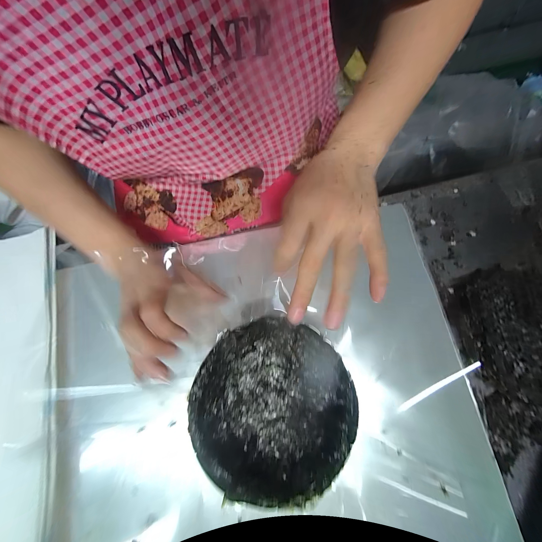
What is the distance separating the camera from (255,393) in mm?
290

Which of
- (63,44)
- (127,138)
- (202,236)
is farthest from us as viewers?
(202,236)

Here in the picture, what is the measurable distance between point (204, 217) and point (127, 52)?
17.7cm

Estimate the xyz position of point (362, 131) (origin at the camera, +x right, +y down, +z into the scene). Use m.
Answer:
(0.082, -0.125, 0.210)

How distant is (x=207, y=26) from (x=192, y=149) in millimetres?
89

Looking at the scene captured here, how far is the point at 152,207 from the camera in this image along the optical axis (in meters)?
0.341

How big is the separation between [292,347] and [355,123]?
24.5 centimetres

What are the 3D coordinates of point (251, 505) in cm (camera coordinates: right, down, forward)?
(-1.9, 23.6, 23.6)

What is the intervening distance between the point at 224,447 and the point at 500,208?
0.532m

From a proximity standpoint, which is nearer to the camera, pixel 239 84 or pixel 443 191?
pixel 239 84

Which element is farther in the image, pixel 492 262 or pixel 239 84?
pixel 492 262

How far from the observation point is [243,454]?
0.269 m

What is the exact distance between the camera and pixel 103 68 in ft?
0.537

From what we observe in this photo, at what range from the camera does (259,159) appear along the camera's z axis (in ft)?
0.865

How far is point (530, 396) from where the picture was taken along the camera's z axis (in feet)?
0.944

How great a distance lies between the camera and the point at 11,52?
0.149 metres

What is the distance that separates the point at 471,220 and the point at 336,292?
336mm

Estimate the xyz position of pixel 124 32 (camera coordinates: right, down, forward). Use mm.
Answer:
(-94, -153, 150)

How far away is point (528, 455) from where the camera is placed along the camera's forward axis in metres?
0.293

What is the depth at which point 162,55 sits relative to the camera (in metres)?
0.157

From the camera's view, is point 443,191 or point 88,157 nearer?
point 88,157

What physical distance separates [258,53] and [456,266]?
0.371 meters

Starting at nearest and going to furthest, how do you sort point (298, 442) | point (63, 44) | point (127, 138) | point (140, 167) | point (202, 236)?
point (63, 44)
point (127, 138)
point (140, 167)
point (298, 442)
point (202, 236)
